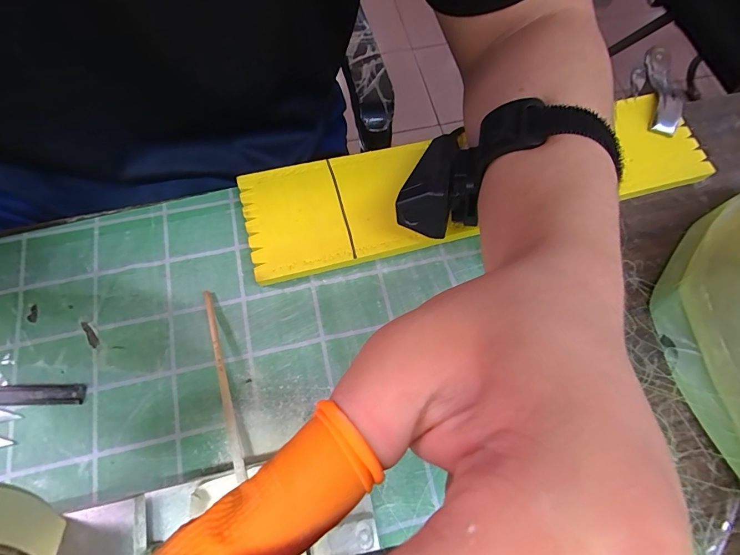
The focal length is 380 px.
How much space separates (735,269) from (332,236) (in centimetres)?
23.6

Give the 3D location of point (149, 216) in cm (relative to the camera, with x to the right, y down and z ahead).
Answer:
(-16.1, -4.4, 27.5)

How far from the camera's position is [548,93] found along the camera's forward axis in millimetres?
190

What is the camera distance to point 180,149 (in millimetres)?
305

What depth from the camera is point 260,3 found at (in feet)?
0.822

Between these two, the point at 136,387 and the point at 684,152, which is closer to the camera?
the point at 136,387

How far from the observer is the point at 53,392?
23.3cm

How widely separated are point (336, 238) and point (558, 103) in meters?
0.150

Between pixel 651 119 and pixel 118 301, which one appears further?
pixel 651 119

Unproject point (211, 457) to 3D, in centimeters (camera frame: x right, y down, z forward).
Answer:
(-9.5, 10.8, 22.7)

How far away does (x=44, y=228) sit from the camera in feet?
0.880

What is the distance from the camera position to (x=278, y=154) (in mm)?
344

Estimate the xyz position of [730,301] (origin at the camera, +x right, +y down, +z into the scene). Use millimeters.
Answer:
(205, 14, 214)

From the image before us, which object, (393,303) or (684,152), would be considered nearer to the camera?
(393,303)

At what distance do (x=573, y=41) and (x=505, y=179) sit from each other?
10.9 cm

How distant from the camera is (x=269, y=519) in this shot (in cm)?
7.4

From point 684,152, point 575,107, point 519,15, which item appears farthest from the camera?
point 684,152

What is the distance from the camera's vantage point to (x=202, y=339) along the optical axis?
0.251 m

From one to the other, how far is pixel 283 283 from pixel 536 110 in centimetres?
18.4

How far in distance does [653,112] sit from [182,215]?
14.82 inches

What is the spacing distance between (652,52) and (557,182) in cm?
31.0

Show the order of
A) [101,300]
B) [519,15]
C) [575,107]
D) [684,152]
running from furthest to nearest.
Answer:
[684,152] > [101,300] > [519,15] > [575,107]

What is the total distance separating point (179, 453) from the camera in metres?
0.227
